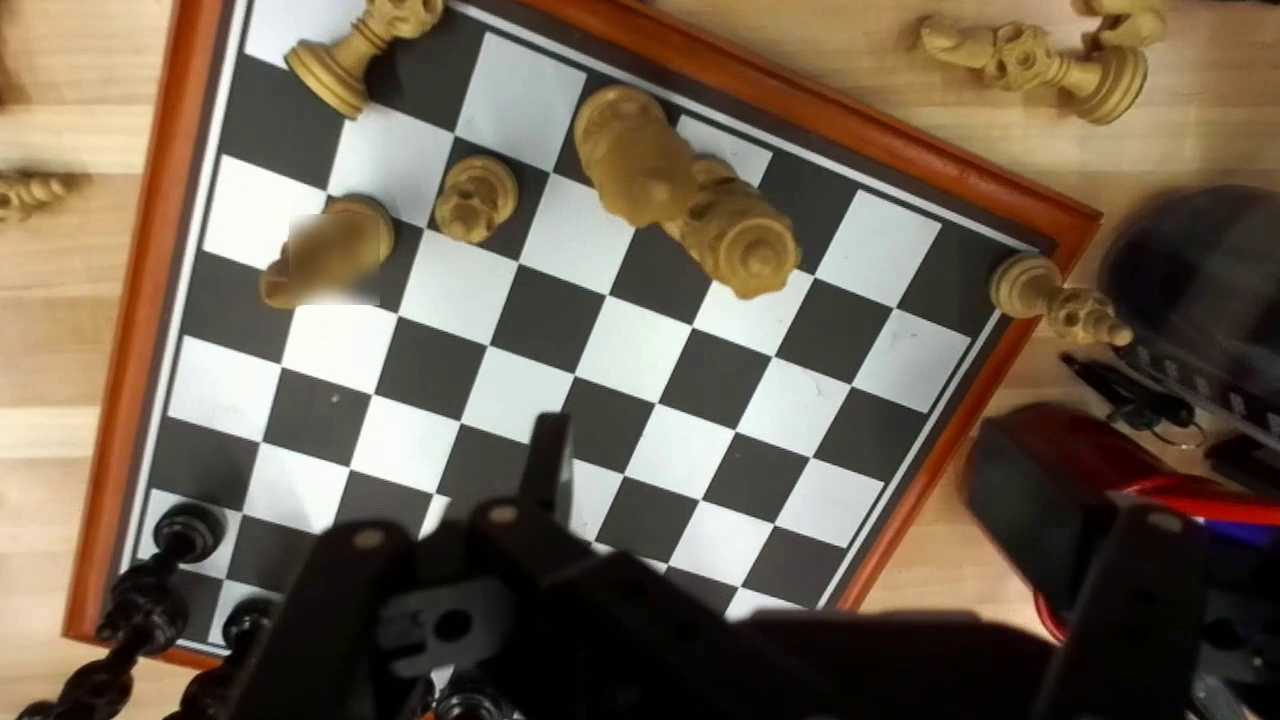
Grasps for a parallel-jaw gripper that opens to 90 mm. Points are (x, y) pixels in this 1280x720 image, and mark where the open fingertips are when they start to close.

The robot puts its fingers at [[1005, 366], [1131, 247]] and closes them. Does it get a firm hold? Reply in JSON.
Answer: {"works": true}

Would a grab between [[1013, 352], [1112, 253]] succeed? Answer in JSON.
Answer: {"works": true}

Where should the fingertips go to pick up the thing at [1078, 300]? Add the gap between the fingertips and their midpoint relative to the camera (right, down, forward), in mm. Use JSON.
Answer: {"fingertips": [[1026, 358], [1108, 255]], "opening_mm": 47, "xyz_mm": [163, -20, 283]}

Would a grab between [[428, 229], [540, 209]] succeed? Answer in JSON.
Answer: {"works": true}

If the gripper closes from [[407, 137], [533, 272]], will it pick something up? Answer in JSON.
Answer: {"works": true}

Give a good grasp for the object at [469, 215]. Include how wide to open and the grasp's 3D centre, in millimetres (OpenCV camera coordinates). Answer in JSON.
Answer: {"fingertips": [[433, 160], [519, 242]], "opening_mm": 42, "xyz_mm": [-61, -59, 271]}

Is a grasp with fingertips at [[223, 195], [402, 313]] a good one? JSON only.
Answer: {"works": true}

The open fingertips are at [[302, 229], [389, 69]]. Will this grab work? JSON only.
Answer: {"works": false, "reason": "finger_hits_object"}

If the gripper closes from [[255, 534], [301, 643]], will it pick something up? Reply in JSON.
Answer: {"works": false, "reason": "misses"}

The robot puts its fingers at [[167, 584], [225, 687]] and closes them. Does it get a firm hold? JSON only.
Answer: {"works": false, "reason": "finger_hits_object"}

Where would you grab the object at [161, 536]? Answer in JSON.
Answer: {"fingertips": [[119, 523], [186, 632]]}

